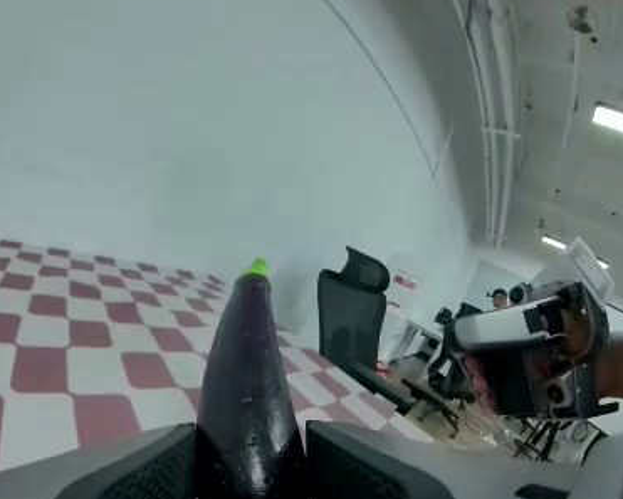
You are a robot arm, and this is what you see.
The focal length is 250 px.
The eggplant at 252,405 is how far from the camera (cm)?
About 9.0cm.
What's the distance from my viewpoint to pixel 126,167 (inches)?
24.2in.
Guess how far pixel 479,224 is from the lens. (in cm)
The camera is 473.1cm from pixel 479,224.
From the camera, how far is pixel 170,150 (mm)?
706mm.
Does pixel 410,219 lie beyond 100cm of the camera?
yes
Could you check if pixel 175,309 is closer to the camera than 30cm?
no
